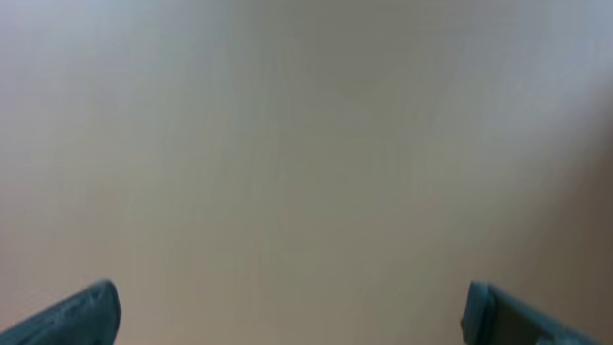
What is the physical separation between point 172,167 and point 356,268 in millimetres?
389

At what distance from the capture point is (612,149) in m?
0.582

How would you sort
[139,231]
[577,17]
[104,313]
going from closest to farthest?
[104,313] → [577,17] → [139,231]

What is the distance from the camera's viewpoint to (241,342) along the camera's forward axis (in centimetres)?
67.5

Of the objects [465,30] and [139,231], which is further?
[139,231]

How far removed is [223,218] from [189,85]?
0.258 m

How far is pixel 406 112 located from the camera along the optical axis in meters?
0.624

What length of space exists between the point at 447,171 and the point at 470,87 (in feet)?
0.477

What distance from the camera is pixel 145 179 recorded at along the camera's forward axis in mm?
692

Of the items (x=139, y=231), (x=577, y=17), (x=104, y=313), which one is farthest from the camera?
(x=139, y=231)

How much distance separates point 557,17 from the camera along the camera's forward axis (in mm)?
591

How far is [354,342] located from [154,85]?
1.969 ft

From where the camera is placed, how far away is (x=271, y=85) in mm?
653

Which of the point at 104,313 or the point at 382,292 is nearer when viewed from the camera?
the point at 104,313

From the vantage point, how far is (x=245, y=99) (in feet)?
2.167

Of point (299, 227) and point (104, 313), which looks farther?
point (299, 227)

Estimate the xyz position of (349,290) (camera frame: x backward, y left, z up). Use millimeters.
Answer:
(-644, -74, -208)

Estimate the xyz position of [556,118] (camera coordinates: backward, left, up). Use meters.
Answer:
(-0.593, -0.405, 0.088)

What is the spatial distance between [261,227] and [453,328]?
1.217 ft

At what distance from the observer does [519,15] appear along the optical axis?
0.598 meters

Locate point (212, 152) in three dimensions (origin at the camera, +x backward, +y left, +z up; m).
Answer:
(-0.671, 0.175, 0.037)

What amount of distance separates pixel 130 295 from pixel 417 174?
59.2cm

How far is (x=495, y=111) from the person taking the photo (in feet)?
1.986
